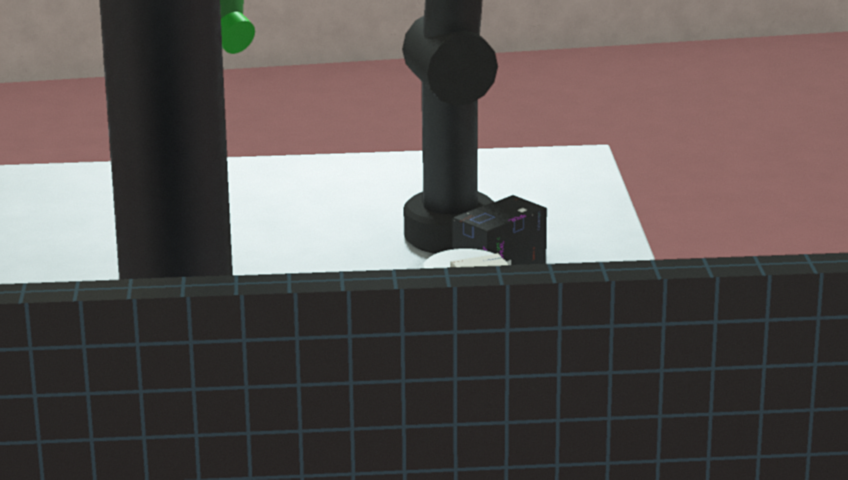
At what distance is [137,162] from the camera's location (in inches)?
52.45

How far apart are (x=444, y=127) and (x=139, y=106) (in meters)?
0.70

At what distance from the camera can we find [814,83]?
4946 mm

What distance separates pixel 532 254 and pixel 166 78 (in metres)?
0.65

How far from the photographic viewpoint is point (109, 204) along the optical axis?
2139 mm

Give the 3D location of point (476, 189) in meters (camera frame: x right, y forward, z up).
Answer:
(0.049, 2.031, 0.047)

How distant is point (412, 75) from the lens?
501.9 centimetres

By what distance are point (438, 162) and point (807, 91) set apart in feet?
9.94

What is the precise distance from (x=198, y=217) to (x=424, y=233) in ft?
2.24

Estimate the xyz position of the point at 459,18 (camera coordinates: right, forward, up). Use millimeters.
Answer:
(32, 1945, 199)

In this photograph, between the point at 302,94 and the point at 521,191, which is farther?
the point at 302,94

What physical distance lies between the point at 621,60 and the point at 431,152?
10.343 ft

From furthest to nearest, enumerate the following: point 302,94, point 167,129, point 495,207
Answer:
1. point 302,94
2. point 495,207
3. point 167,129

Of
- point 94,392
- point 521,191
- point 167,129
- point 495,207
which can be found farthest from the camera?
point 521,191

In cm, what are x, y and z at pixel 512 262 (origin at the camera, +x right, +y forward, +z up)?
(7.7, 188.3, -2.0)

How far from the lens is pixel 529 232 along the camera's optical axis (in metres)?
1.89

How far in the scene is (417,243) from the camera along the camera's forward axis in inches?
79.77

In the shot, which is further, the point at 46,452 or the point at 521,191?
the point at 521,191

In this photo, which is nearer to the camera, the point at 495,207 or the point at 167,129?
the point at 167,129

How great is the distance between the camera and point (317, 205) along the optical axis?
2.13 m

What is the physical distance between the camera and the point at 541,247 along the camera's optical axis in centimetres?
190.5

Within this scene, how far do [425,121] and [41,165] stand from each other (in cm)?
46.3

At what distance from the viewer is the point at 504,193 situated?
2156 millimetres
